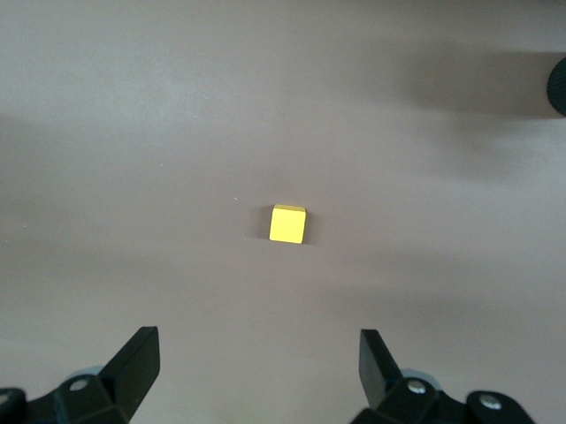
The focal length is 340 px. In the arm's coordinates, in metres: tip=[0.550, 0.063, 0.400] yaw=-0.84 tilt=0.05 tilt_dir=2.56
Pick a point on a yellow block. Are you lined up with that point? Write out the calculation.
Yellow block: pixel (287, 218)
Where the gripper would land: (286, 222)
Error right in the picture ≈ 0.002 m
Error up in the picture ≈ 0.006 m
Picture right, in the arm's axes = (cos(yaw), sin(yaw)) = (cos(-0.84), sin(-0.84)) = (0.667, -0.745)
Picture up, in the arm's axes = (-sin(yaw), cos(yaw)) = (0.745, 0.667)
Move = error right × picture right + error up × picture up = 0.002 × (0.667, -0.745) + 0.006 × (0.745, 0.667) = (0.006, 0.003) m
Target = tip + move = (0.550, 0.063) + (0.006, 0.003) = (0.556, 0.066) m
Distance to move = √(0.006² + 0.003²) = 0.007 m
Lined up (within 0.02 m)? 0.007 < 0.02, so yes
